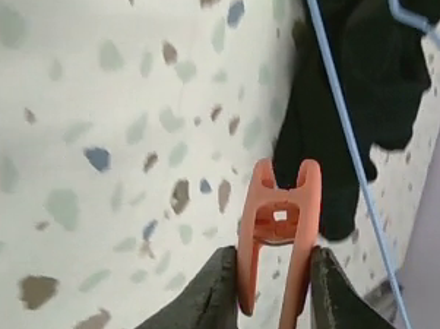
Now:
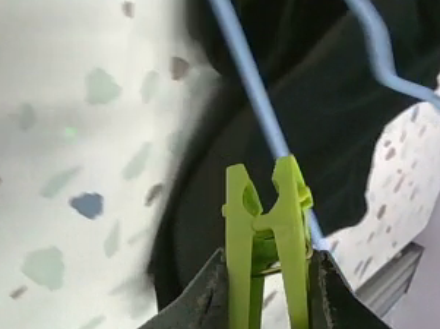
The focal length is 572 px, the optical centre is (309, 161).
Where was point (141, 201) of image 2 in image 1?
[139, 165]
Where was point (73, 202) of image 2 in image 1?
[87, 153]
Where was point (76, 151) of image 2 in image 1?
[90, 107]
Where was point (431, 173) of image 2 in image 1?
[401, 207]
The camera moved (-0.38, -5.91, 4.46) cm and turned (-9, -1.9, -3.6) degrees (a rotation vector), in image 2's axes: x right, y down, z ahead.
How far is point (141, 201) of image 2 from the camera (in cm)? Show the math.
Same point in image 1: (139, 165)
Lens distortion: small
Without the rotation = (139, 165) rotated by (9, 1.9, 3.6) degrees = (160, 65)
Shift in y = 65 - 201 = -136 px
Pixels from centre = 65 - 161 = -96 px
Depth = (focal length * move down - pixels from centre * move ahead) / shift = (572 * (-5.91) - (-96) * 4.46) / (-136) = (-3380.52 - (-428.16)) / (-136) = -2952.36 / (-136) = 21.7 cm
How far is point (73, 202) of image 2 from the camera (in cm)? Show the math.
Same point in image 1: (87, 153)
Lens distortion: small
Without the rotation = (87, 153) rotated by (9, 1.9, 3.6) degrees = (109, 49)
Shift in y = 49 - 202 = -153 px
Pixels from centre = 49 - 161 = -112 px
Depth = (focal length * move down - pixels from centre * move ahead) / shift = (572 * (-5.91) - (-112) * 4.46) / (-153) = (-3380.52 - (-499.52)) / (-153) = -2881 / (-153) = 18.8 cm
